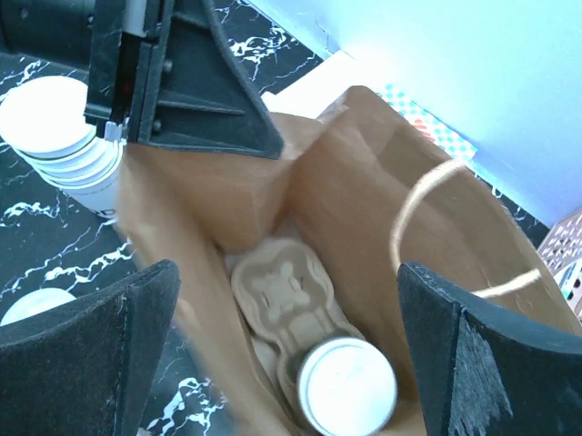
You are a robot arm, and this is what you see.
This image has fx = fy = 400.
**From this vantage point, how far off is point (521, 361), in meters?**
0.066 m.

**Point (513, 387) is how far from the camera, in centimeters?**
6.8 cm.

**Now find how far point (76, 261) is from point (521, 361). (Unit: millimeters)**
534 mm.

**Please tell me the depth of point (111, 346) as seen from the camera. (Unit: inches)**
3.9 in.

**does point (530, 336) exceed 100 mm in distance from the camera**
No.

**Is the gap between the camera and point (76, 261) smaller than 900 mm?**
Yes.

